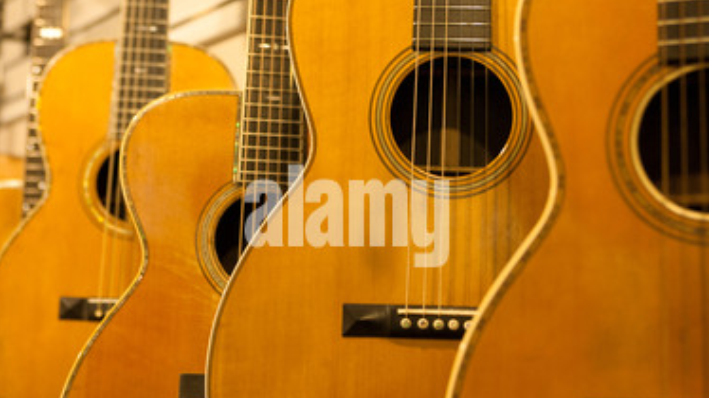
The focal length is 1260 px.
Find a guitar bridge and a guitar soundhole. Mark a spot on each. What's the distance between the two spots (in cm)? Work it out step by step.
Guitar bridge: at (404, 321), depth ≈ 100.5 cm
Guitar soundhole: at (452, 116), depth ≈ 106.5 cm
Gap in the image plane ≈ 17.4 cm
Depth gap = 106.5 - 100.5 = 6.0 cm
Total distance = sqrt(gap in the image plane^2 + depth gap^2) = sqrt(17.4^2 + 6.0^2) = 18.4 cm
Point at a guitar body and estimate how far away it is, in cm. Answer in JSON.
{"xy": [156, 321], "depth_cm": 119.4}
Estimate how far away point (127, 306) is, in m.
1.20
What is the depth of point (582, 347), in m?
0.86
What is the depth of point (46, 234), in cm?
137.6
